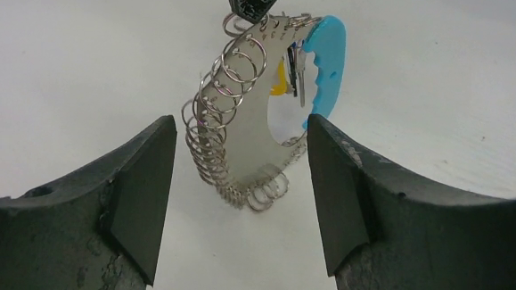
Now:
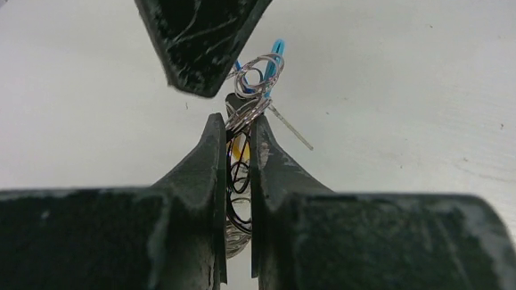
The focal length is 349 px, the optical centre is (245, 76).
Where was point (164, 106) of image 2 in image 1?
[179, 72]
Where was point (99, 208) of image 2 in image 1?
on the gripper
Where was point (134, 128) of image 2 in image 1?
[148, 86]
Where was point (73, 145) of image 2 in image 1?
[89, 93]
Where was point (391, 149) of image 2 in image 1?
[381, 142]
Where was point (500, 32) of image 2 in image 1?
[497, 58]
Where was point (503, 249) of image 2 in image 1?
on the gripper
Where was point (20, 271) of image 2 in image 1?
on the gripper
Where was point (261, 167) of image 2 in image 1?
on the gripper
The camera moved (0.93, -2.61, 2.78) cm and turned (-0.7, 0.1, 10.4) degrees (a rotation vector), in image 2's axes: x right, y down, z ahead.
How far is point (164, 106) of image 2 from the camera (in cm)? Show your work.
Same point in image 1: (179, 72)
Lens distortion: small
Corrected for the turn = (179, 72) rotated by (0.7, -0.1, -10.4) degrees = (178, 80)
Disparity in y = 80 - 106 = -26 px
Pixels from centre = 80 - 76 = 4 px
Depth = (focal length * move down - pixels from centre * move ahead) / disparity = (349 * (-2.61) - 4 * 2.78) / (-26) = (-910.89 - 11.12) / (-26) = -922.01 / (-26) = 35.5 cm
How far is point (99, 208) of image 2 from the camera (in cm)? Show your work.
Same point in image 1: it moves with the camera, so can't triangulate
Depth ~ 3.3 cm
